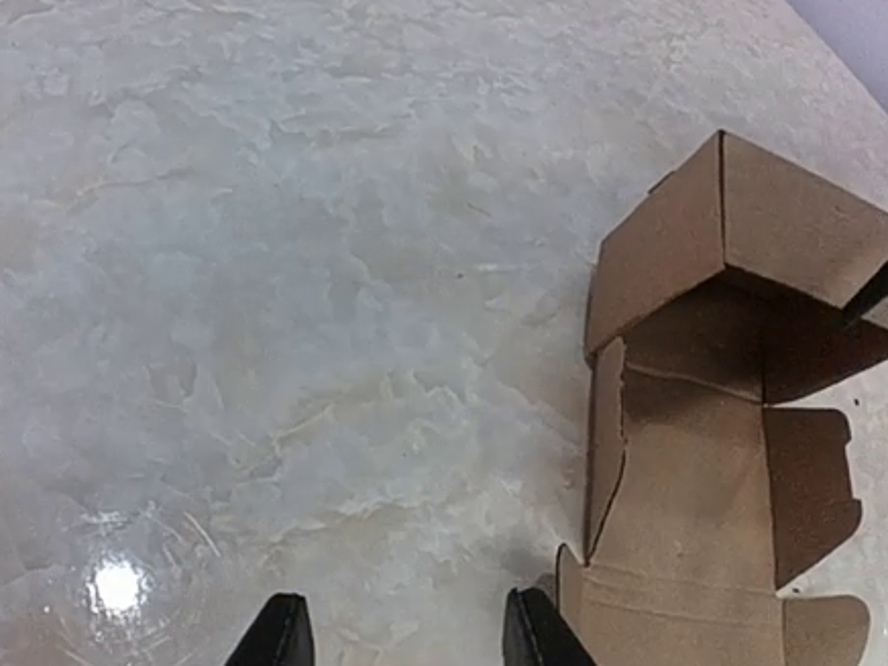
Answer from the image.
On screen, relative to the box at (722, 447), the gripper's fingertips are lower.
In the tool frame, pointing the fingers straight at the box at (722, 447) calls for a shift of 154 mm right and 128 mm down.
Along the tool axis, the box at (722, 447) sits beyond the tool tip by 179 mm.
